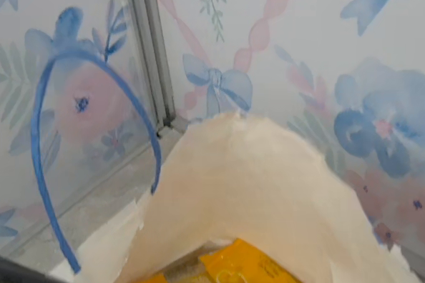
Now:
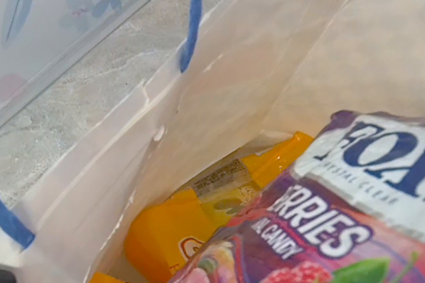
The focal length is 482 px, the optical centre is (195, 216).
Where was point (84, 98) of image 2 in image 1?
[92, 220]
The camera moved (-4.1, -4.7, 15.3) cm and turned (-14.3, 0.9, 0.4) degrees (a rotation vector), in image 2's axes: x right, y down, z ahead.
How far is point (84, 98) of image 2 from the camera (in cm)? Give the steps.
Same point in image 1: (92, 220)
Lens distortion: small, but non-square pixels can throw off triangulation
Estimated depth ≈ 53.8 cm
